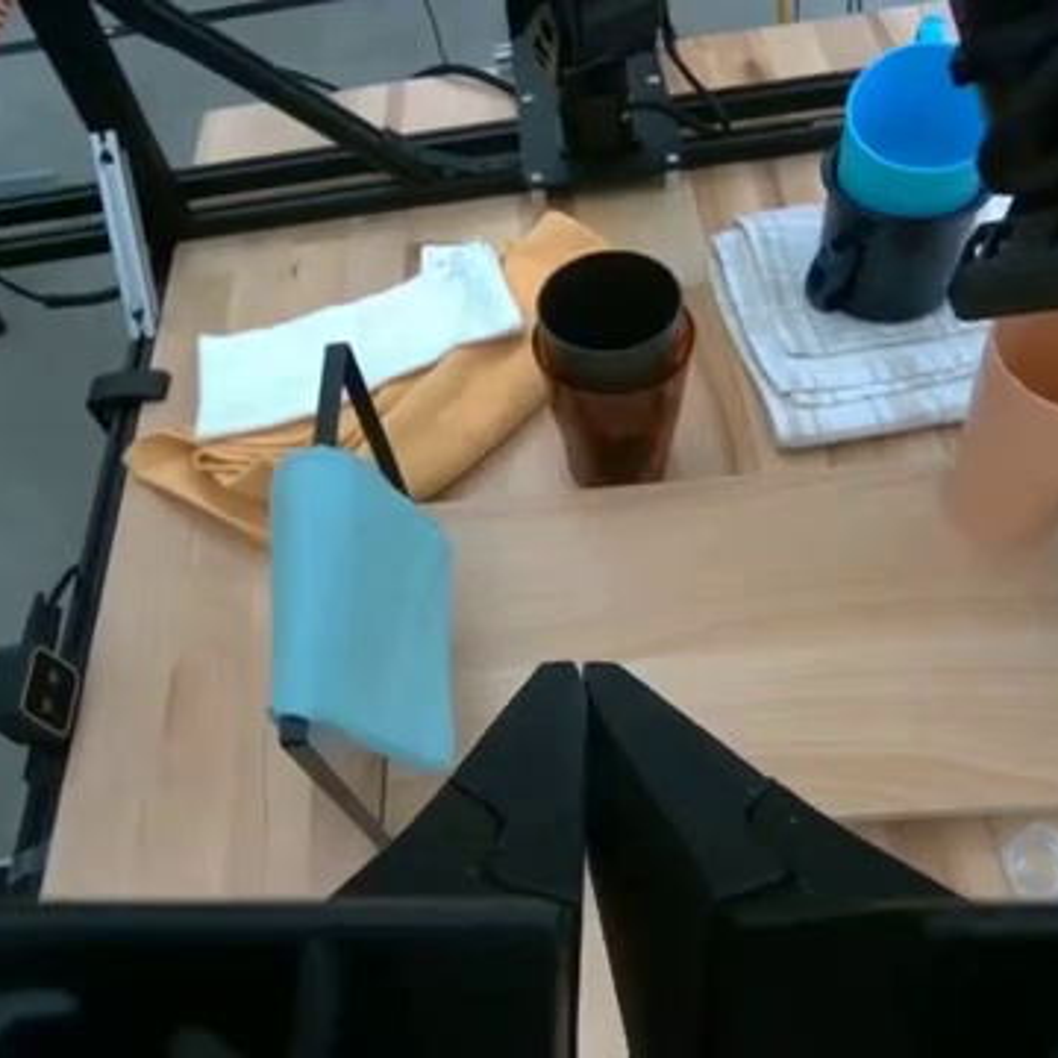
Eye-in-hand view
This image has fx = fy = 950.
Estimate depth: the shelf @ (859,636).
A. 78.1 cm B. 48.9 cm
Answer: B.
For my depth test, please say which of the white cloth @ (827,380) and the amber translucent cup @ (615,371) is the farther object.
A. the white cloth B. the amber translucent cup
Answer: A.
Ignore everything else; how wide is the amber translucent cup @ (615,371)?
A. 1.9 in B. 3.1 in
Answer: B.
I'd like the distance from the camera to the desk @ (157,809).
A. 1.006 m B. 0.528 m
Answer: B.
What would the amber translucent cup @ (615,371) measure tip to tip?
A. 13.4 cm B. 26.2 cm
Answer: A.
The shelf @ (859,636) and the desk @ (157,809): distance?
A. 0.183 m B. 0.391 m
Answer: B.
